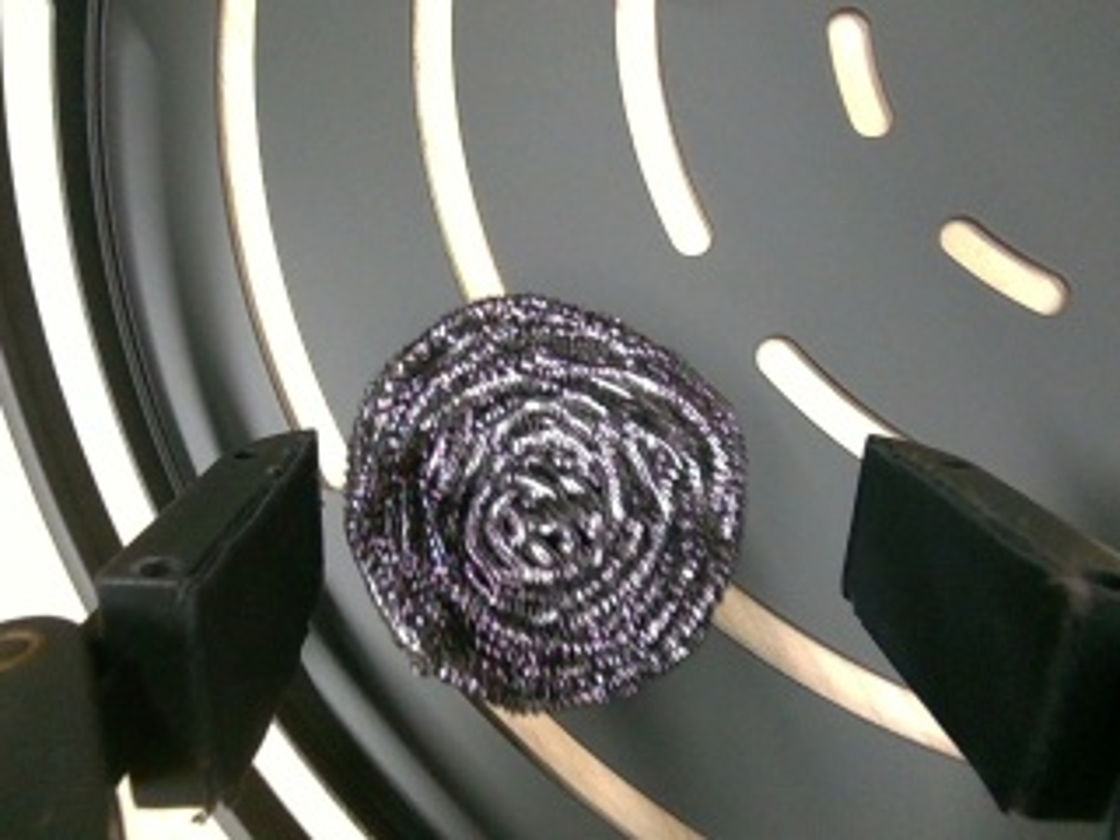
Before I do anything, I need to know how wide the round steel-wool scourer located at [551, 502] is. [inches] Answer in JSON. -> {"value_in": 2.2}
How far from the camera would you say the tray located at [995, 106] is (inches)? Answer in JSON. -> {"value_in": 5.6}
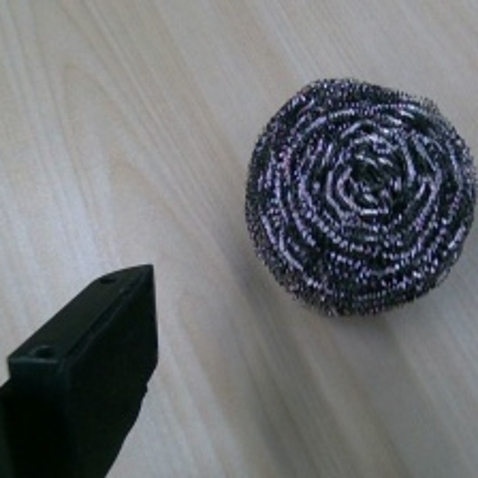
Before I do anything, I need to know how wide the small round steel-wool scouring ball located at [361, 188] is. [inches] Answer in JSON. -> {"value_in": 2.2}
How far from the camera would you say the small round steel-wool scouring ball located at [361, 188] is (inches)? Answer in JSON. -> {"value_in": 4.4}
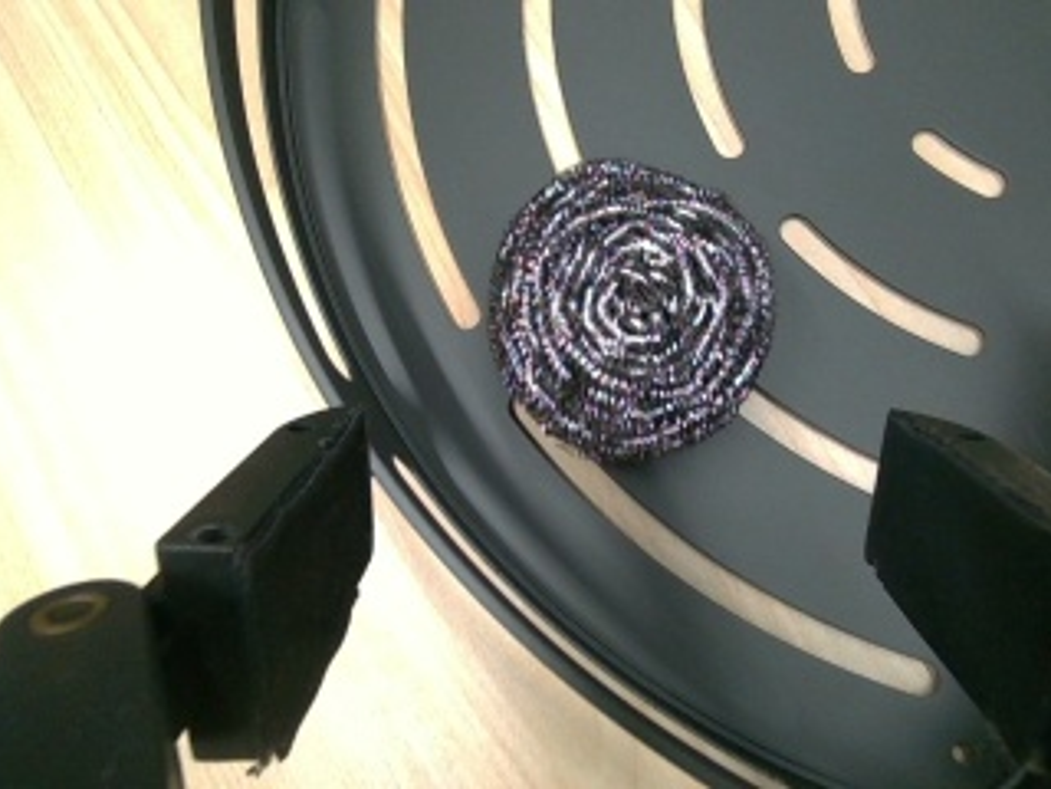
Before I do anything, I need to know how wide the scourer located at [632, 330] is. [inches] Answer in JSON. -> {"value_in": 2.3}
How far from the camera would you say the scourer located at [632, 330] is (inches)? Answer in JSON. -> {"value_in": 5.6}
